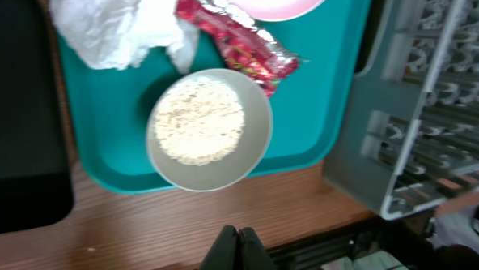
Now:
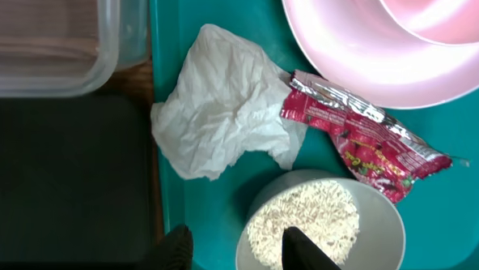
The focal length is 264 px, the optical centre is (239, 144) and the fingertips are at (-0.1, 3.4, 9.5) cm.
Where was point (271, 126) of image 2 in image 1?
[168, 23]
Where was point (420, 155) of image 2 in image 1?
[281, 59]
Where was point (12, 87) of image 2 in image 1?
out of view
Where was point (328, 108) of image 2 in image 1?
[213, 13]
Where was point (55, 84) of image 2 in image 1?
out of view
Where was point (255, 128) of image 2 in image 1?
[154, 23]
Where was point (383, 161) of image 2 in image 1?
[256, 66]
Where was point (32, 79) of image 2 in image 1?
out of view
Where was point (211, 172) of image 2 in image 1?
[118, 63]
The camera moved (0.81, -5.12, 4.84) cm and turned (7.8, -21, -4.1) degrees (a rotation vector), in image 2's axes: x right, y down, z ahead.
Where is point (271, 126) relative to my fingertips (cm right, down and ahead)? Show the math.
Same point in image 1: (168, 23)
Lens distortion: small
Without the rotation = (168, 23) rotated by (-7.8, 21, 4.1) degrees = (275, 66)
Parallax in y = 66 - 126 = -60 px
Pixels from centre = 66 - 144 = -78 px
Depth = (focal length × move down - pixels from centre × move ahead) / parallax = (264 × (-5.12) - (-78) × 4.84) / (-60) = (-1351.68 - (-377.52)) / (-60) = -974.16 / (-60) = 16.2 cm
Right of the camera = (x - centre x) × depth / focal length = (271 - 239) × 16.2 / 264 = 2.0 cm
Down from the camera = (y - centre y) × depth / focal length = (126 - 144) × 16.2 / 264 = -1.1 cm
From the fingertips = (right, down, depth) - fingertips = (2.0, -1.1, 16.2) - (-0.1, 3.4, 9.5) = (2.1, -4.5, 6.7) cm
Would closing now pinch that exact spot? no
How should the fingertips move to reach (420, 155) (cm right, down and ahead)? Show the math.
Same point in image 1: (281, 59)
Lens distortion: small
Without the rotation = (281, 59) rotated by (-7.8, 21, 4.1) degrees = (394, 96)
Parallax in y = 96 - 155 = -59 px
Pixels from centre = 96 - 144 = -48 px
Depth = (focal length × move down - pixels from centre × move ahead) / parallax = (264 × (-5.12) - (-48) × 4.84) / (-59) = (-1351.68 - (-232.32)) / (-59) = -1119.36 / (-59) = 19.0 cm
Right of the camera ≈ 13.2 cm
Down from the camera ≈ 0.8 cm
From the fingertips = (right, down, depth) - fingertips = (13.2, 0.8, 19.0) - (-0.1, 3.4, 9.5) = (13.3, -2.6, 9.5) cm
Would closing now pinch that exact spot? no
